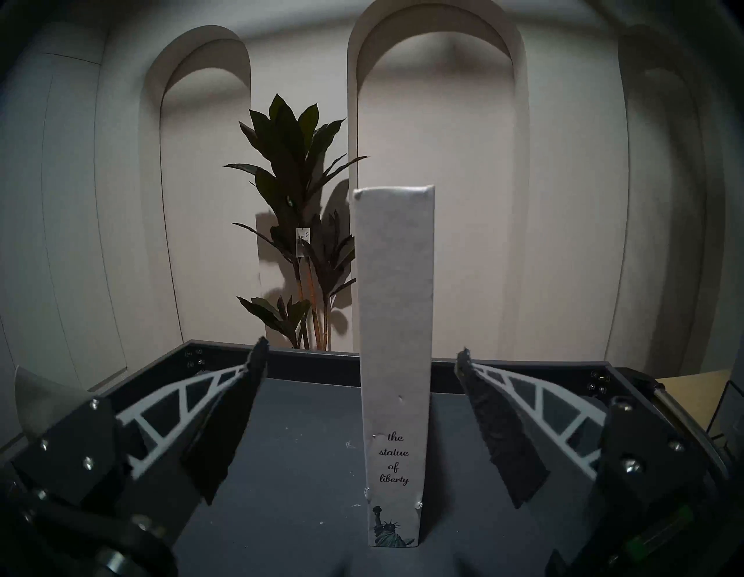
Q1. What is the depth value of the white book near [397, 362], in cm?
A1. 15.5

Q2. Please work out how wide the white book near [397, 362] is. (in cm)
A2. 3.9

